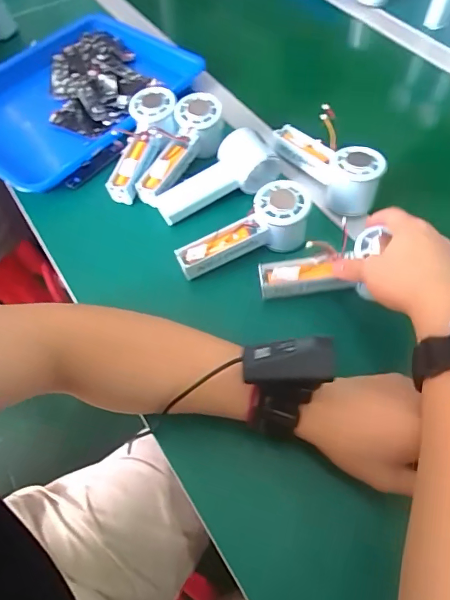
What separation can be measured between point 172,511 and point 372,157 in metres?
0.46

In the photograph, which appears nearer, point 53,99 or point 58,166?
point 58,166

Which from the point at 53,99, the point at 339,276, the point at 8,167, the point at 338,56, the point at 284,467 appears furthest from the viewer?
the point at 338,56

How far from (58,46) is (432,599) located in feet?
2.65

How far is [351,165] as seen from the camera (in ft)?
1.52

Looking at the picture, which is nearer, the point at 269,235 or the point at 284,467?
the point at 284,467

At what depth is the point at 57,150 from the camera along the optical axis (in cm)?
57.6

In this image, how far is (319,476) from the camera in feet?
1.18

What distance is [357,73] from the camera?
2.967 ft

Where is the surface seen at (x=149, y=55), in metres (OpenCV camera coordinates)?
(-0.120, -0.389, 0.678)

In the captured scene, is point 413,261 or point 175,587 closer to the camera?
point 413,261

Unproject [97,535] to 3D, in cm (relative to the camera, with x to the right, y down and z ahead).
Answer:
(-13.8, 25.4, 46.2)

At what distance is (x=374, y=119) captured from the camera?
97.3cm

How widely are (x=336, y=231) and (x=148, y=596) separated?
46.1 cm

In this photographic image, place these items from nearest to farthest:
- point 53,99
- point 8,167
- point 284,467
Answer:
point 284,467
point 8,167
point 53,99

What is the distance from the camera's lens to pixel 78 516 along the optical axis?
0.48m

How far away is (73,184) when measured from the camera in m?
0.54

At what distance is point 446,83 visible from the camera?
70.2 cm

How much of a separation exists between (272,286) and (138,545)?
322 millimetres

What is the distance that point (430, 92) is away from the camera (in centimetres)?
75.4

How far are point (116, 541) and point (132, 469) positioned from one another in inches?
2.89

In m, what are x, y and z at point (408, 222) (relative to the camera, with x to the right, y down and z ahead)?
(0.161, -0.068, 0.375)

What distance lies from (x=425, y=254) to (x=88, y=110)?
19.06 inches
